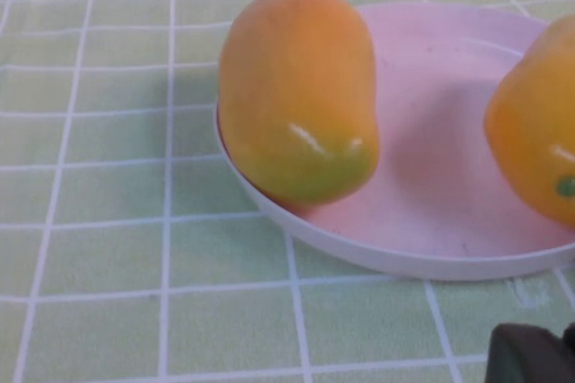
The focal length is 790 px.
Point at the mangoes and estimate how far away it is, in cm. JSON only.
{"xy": [299, 90], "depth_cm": 28.4}
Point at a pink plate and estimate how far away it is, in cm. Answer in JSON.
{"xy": [435, 194], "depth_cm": 32.4}
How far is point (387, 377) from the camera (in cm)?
26.0
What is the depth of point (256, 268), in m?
0.299
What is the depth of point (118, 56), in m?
0.420
